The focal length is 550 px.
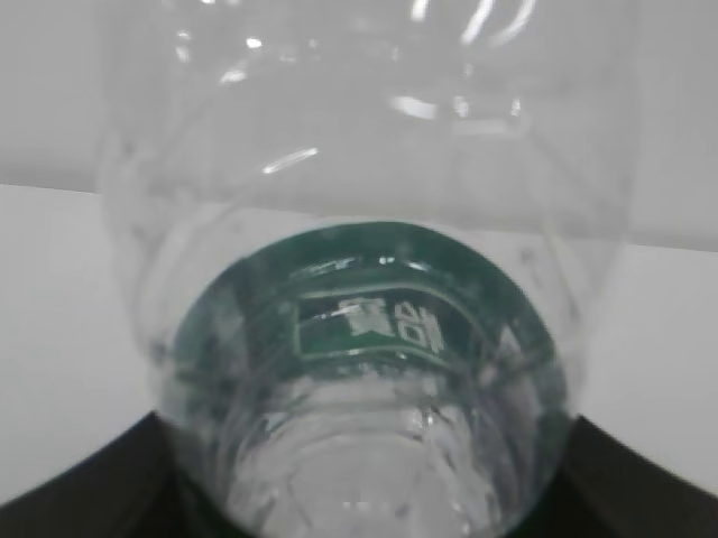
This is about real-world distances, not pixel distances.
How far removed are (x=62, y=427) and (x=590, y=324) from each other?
28.1 centimetres

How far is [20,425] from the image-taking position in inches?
10.05

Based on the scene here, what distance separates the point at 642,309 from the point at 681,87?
0.14 meters

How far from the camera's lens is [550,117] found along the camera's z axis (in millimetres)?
355

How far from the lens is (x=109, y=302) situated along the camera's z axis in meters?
0.32

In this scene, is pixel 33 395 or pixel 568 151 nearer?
pixel 33 395

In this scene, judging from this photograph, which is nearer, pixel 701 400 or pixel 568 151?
pixel 701 400

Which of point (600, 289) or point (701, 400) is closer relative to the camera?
point (701, 400)

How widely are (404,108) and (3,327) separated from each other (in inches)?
10.50

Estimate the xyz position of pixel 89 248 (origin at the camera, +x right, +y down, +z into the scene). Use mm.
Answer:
(-180, 0, 365)

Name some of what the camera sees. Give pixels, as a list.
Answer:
- bottle [370, 280]

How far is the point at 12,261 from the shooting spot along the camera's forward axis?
13.82 inches

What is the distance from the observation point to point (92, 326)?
308 mm

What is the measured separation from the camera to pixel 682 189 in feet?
1.26

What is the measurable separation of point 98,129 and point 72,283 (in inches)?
4.98

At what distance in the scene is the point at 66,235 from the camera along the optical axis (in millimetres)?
375

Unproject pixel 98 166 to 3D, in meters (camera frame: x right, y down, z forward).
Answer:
(-0.198, -0.062, 0.417)

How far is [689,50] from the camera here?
1.082 feet
